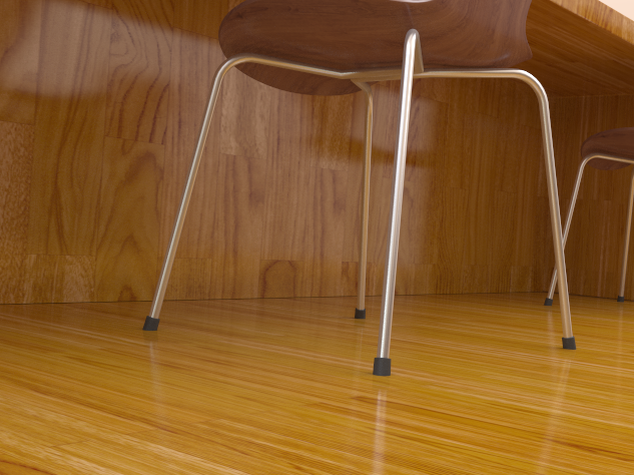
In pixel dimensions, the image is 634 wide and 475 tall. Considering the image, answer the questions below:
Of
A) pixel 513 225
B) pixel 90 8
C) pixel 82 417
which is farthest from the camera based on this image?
pixel 513 225

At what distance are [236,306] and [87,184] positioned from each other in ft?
1.01

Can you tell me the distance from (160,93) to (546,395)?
2.96 feet

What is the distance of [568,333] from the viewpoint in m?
1.16

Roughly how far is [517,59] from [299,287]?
2.46 feet

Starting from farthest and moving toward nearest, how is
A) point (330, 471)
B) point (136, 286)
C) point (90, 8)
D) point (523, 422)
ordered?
point (136, 286), point (90, 8), point (523, 422), point (330, 471)

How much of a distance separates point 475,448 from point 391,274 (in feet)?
1.02

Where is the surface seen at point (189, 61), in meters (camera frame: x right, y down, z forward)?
(-0.21, -0.30, 1.51)

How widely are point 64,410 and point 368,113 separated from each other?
809 millimetres

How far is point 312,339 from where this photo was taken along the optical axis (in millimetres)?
1103

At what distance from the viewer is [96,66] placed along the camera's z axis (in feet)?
4.52

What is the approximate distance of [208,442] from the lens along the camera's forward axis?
0.56 m

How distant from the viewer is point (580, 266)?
7.95 ft

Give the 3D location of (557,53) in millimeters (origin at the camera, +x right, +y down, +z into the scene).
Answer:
(529, -405, 1925)

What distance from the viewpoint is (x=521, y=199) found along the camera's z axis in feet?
7.80

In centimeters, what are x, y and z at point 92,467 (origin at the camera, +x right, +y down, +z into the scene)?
(-12, 12, 49)

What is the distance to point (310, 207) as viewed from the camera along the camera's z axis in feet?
5.76

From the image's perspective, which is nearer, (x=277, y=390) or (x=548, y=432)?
(x=548, y=432)

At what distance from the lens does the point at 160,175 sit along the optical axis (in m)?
1.48

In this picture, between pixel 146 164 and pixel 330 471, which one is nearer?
pixel 330 471

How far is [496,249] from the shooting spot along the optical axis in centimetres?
229

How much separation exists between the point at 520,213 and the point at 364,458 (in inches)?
75.7

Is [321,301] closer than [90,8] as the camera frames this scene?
No
